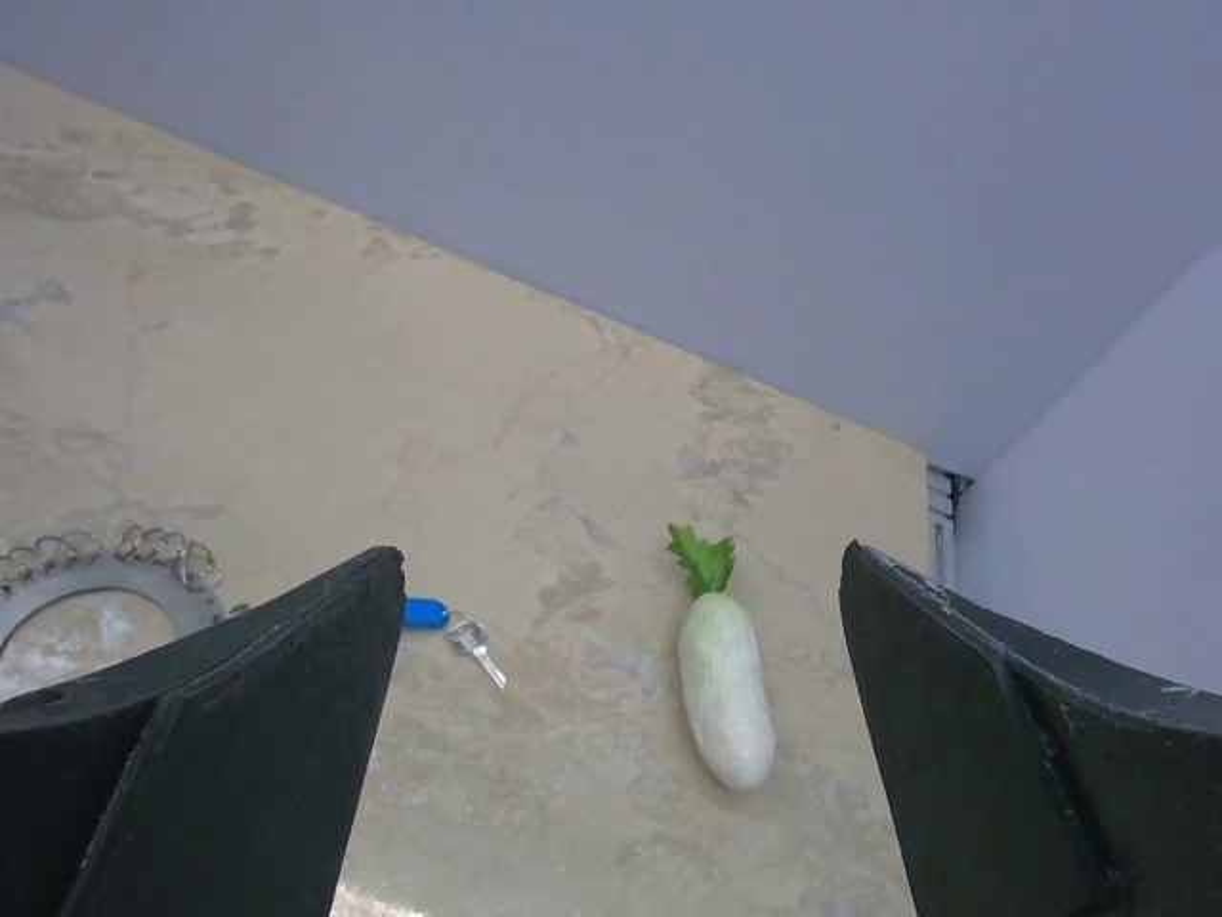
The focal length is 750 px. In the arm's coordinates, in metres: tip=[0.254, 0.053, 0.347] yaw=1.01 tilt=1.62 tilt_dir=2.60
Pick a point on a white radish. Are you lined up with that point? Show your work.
White radish: pixel (718, 650)
Going straight down, the gripper lands: below the image
Error right in the image ≈ 0.144 m
Error up in the image ≈ 0.158 m
Image right, in the arm's axes = (cos(yaw), sin(yaw)) = (cos(1.01), sin(1.01)) = (0.532, 0.847)
Image up, in the arm's axes = (-sin(yaw), cos(yaw)) = (-0.847, 0.532)
Move = error right * image right + error up * image up = 0.144 * (0.532, 0.847) + 0.158 * (-0.847, 0.532) = (-0.057, 0.206) m
Target = tip + move = (0.254, 0.053) + (-0.057, 0.206) = (0.197, 0.259) m
Length of the move = sqrt((-0.057)^2 + 0.206^2) = 0.214 m
Lined up (within 0.02 m)? 0.214 >= 0.02, so no
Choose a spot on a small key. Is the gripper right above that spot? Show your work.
Small key: pixel (468, 639)
Going straight down, the gripper lands: below the image
Error right in the image ≈ -0.014 m
Error up in the image ≈ 0.165 m
Image right, in the arm's axes = (cos(yaw), sin(yaw)) = (cos(1.01), sin(1.01)) = (0.532, 0.847)
Image up, in the arm's axes = (-sin(yaw), cos(yaw)) = (-0.847, 0.532)
Move = error right * image right + error up * image up = -0.014 * (0.532, 0.847) + 0.165 * (-0.847, 0.532) = (-0.147, 0.076) m
Target = tip + move = (0.254, 0.053) + (-0.147, 0.076) = (0.107, 0.129) m
Length of the move = sqrt((-0.147)^2 + 0.076^2) = 0.165 m
Lined up (within 0.02 m)? 0.165 >= 0.02, so no
